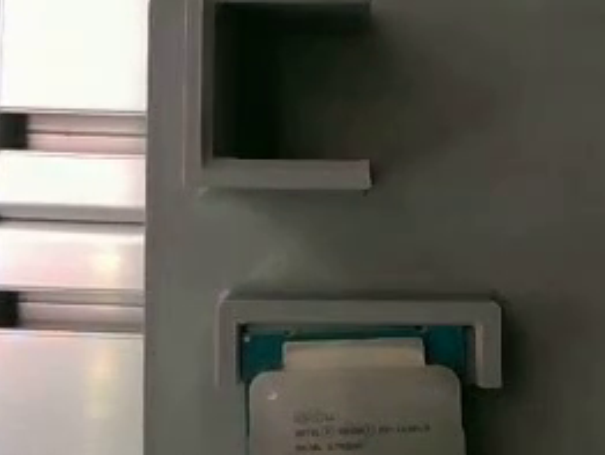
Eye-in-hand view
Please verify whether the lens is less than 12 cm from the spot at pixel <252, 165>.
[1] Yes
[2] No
2
